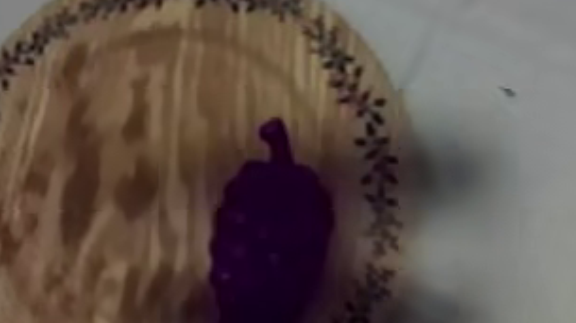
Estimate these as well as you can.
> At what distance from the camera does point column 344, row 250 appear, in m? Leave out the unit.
0.411
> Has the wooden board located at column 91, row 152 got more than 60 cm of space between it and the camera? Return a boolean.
false
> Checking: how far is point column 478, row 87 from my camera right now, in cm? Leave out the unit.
43.1
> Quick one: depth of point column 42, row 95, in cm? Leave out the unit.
46.2
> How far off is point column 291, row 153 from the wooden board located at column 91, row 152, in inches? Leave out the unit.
5.0
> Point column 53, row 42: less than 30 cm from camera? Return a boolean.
false
